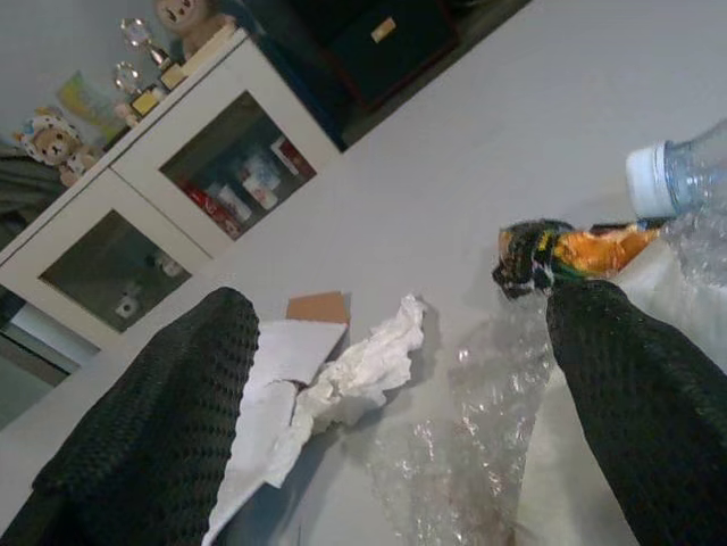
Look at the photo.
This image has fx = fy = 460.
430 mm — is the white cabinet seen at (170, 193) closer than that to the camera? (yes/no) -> no
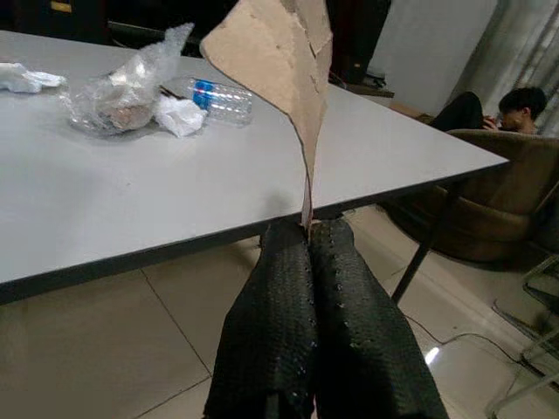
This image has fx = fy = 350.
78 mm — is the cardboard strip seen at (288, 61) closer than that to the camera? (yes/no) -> no
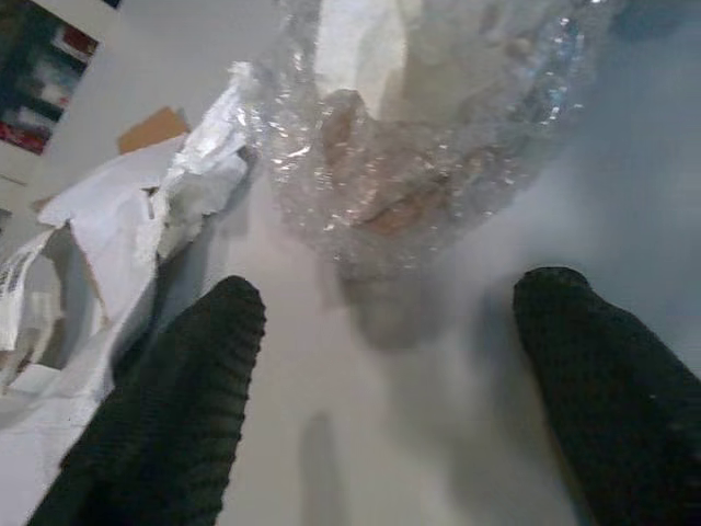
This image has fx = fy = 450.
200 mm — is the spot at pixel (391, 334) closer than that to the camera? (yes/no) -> yes
